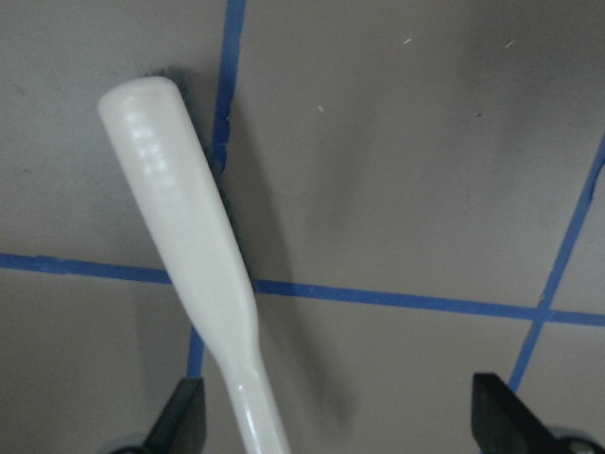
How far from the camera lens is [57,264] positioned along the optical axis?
270 mm

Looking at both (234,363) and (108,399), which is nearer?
(234,363)

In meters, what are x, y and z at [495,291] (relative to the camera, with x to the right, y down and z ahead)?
(0.133, 0.048, 0.310)

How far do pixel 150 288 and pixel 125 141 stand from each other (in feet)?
0.38

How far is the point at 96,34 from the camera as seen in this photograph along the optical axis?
0.755 ft

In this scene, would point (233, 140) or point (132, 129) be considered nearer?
point (132, 129)

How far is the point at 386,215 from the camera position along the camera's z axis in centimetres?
28.2

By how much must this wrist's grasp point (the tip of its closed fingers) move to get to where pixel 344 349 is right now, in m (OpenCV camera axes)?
(0.015, 0.029, 0.152)

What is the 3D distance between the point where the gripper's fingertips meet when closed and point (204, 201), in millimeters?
109

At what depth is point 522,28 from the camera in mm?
252

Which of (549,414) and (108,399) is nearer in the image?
(108,399)

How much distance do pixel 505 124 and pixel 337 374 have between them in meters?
0.20

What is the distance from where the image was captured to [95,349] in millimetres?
291

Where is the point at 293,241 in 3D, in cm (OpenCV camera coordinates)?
(-0.9, 1.1, 28.1)

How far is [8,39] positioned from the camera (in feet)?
0.74

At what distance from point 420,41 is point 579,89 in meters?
0.11

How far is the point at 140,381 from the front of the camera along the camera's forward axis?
0.30 metres

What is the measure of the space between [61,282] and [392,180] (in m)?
0.22

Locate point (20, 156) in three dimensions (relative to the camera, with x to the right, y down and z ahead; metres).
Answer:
(-0.163, -0.038, 0.247)

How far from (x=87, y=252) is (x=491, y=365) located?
29.5 cm

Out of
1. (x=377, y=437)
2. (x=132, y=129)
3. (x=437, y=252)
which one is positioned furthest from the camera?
(x=377, y=437)

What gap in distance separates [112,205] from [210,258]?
3.30 inches

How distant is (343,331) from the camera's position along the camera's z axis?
30.7cm

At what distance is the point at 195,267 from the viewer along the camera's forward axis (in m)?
0.22

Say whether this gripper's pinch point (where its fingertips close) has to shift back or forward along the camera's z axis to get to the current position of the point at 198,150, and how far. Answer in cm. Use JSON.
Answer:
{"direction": "forward", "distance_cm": 4.9}

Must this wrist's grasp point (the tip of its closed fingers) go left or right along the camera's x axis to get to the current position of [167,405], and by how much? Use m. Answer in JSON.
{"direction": "left", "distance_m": 0.051}

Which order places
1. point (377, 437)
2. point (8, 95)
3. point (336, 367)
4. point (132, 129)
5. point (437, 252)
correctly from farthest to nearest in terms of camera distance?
point (377, 437) → point (336, 367) → point (437, 252) → point (8, 95) → point (132, 129)
